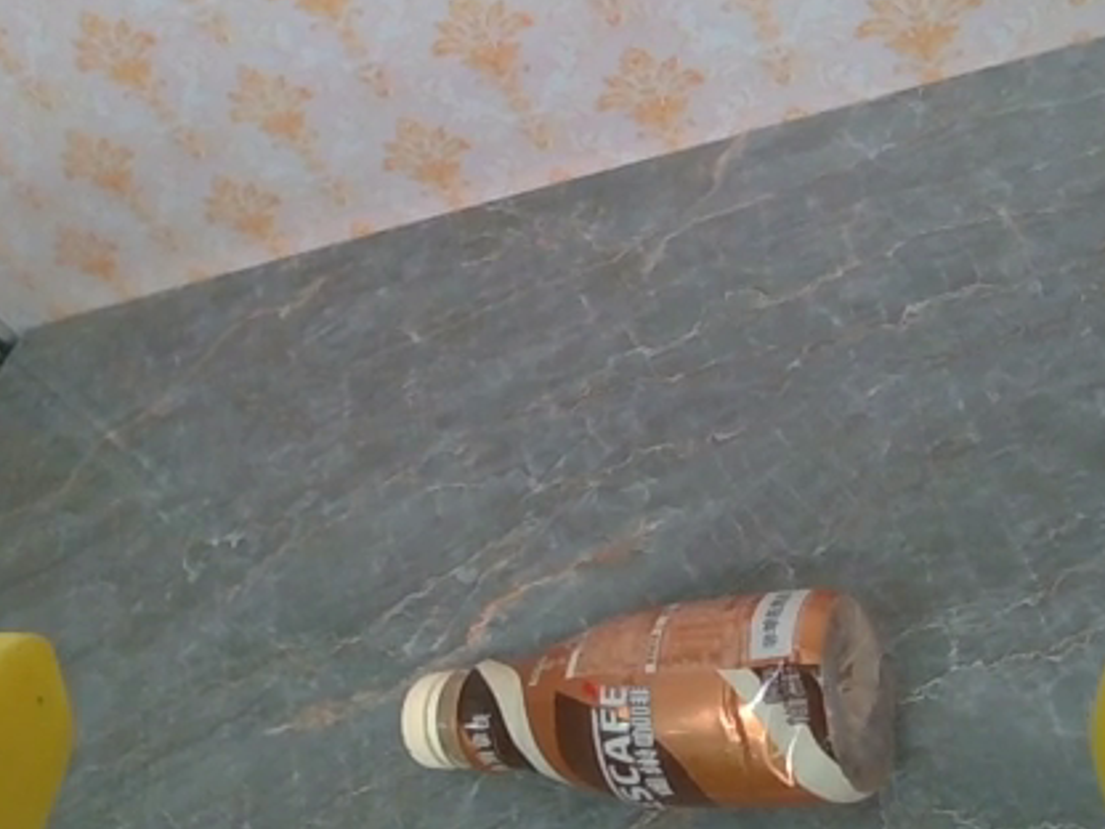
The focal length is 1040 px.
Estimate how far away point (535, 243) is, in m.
0.575
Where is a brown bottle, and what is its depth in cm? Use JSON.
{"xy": [745, 700], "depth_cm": 28.4}
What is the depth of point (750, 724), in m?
0.282
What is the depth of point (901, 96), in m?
0.527
